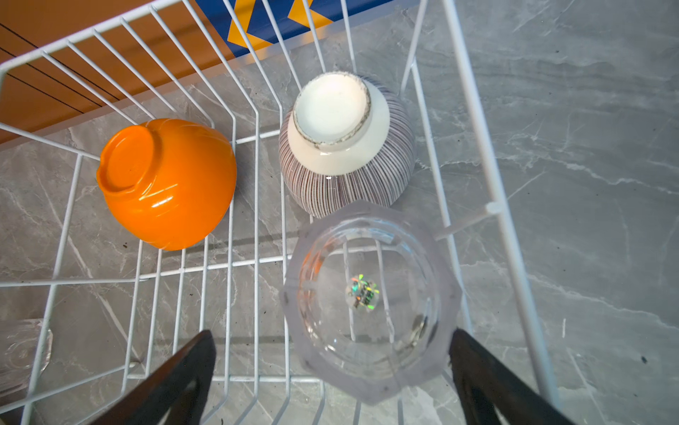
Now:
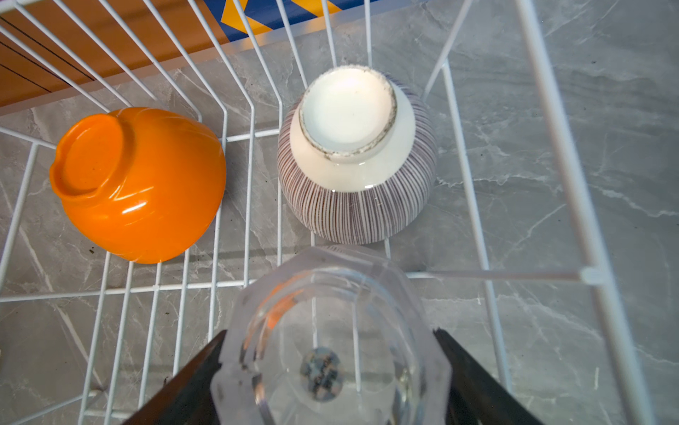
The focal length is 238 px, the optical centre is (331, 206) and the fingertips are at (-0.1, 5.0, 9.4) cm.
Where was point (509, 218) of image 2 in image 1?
[483, 194]
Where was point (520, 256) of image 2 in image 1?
[494, 226]
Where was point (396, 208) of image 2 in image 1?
[378, 187]
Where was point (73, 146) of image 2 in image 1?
[113, 153]
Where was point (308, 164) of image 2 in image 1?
[302, 154]
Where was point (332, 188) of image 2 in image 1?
[323, 173]
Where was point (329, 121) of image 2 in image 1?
[317, 118]
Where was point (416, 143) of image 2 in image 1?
[391, 132]
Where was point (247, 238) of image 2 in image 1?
[256, 224]
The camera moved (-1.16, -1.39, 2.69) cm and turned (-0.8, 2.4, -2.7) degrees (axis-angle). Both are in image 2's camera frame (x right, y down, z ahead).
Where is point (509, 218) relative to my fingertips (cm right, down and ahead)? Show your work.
Same point in image 1: (483, 194)
Lens distortion: small
Corrected for the turn = (483, 194) rotated by (0.8, -2.4, 2.7) degrees = (470, 198)
Shift in x = 470 - 509 = -39 px
Pixels from centre = 470 - 331 = 139 px
Depth = (focal length · move right - pixels from centre · move ahead) / shift = (238 · (-1.16) - 139 · 2.69) / (-39) = (-276.08 - 373.91) / (-39) = -649.99 / (-39) = 16.7 cm
Right of the camera = (x - centre x) · depth / focal length = (509 - 331) · 16.7 / 238 = 12.5 cm
Down from the camera = (y - centre y) · depth / focal length = (218 - 206) · 16.7 / 238 = 0.8 cm
Offset = (right, down, depth) - fingertips = (12.5, 0.8, 16.7) - (-0.1, 5.0, 9.4) = (12.6, -4.2, 7.3) cm
Would the fingertips close on that exact spot? no
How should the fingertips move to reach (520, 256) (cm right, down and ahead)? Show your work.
Same point in image 1: (494, 226)
Lens distortion: small
Corrected for the turn = (494, 226) rotated by (0.8, -2.4, 2.7) degrees = (479, 229)
Shift in x = 479 - 520 = -41 px
Pixels from centre = 479 - 331 = 148 px
Depth = (focal length · move right - pixels from centre · move ahead) / shift = (238 · (-1.16) - 148 · 2.69) / (-41) = (-276.08 - 398.12) / (-41) = -674.2 / (-41) = 16.4 cm
Right of the camera ≈ 13.1 cm
Down from the camera ≈ 3.3 cm
Offset = (right, down, depth) - fingertips = (13.1, 3.3, 16.4) - (-0.1, 5.0, 9.4) = (13.2, -1.7, 7.0) cm
Would the fingertips close on that exact spot? no
